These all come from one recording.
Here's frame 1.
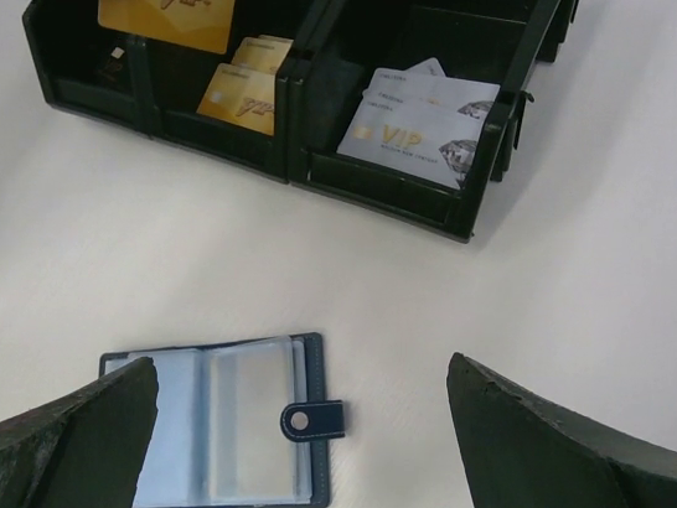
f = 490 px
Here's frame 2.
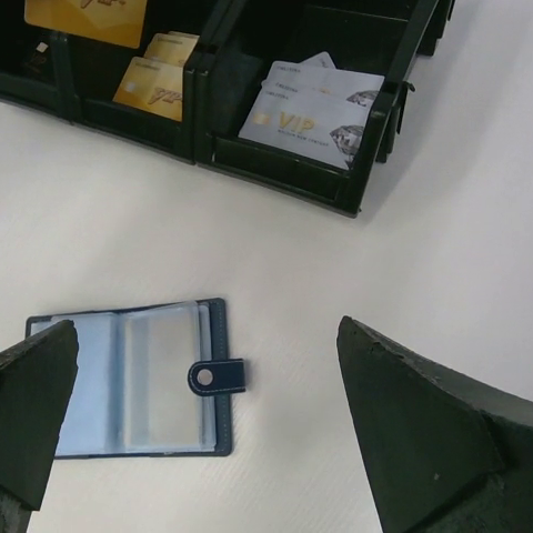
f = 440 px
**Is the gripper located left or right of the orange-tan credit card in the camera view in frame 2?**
Right

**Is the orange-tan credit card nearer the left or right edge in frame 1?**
Left

